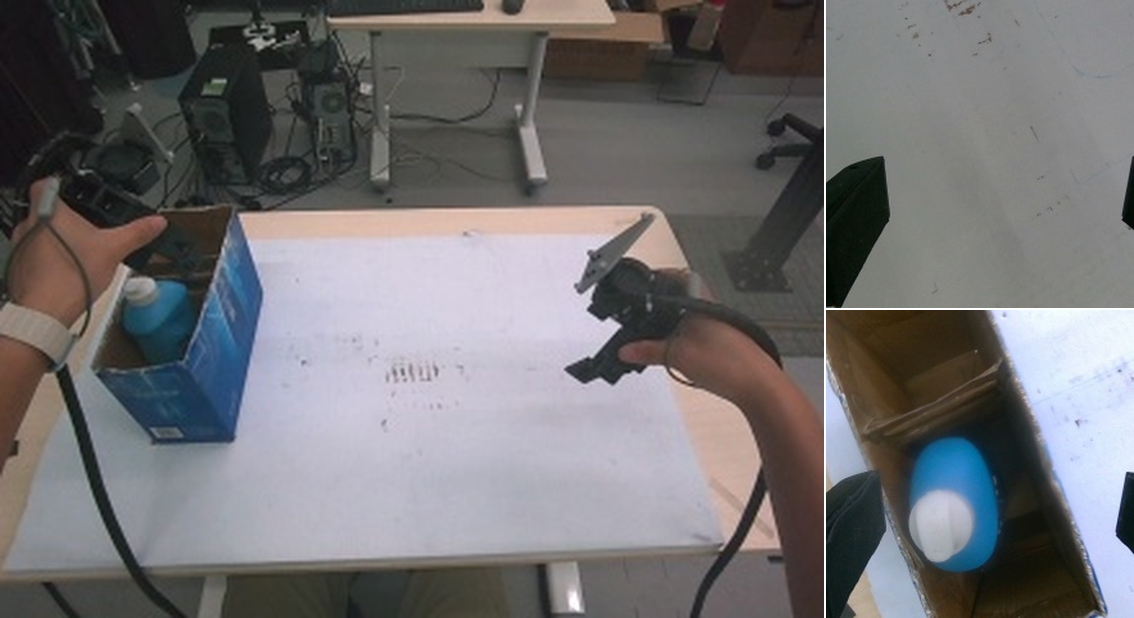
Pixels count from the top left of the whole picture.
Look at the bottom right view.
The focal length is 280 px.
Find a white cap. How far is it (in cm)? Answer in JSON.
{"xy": [940, 525], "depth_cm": 12.9}
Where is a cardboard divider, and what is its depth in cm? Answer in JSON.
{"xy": [931, 409], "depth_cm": 18.5}
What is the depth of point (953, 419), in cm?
24.0
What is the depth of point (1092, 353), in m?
0.32
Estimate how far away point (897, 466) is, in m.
0.20
